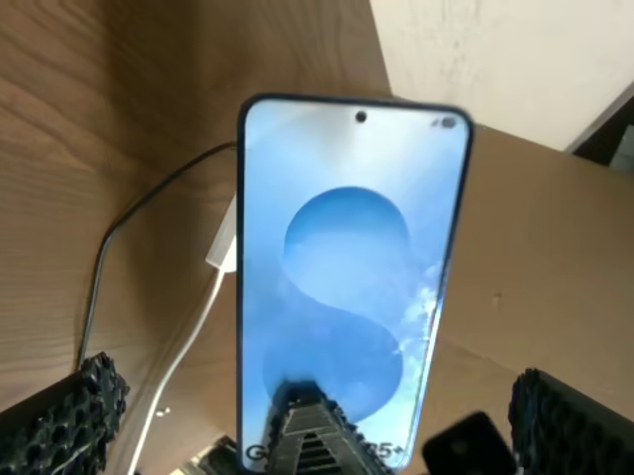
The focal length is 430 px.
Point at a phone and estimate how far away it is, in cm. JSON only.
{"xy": [352, 163], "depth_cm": 13.6}
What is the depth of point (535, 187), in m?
0.794
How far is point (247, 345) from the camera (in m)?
0.161
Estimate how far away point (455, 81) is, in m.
0.730
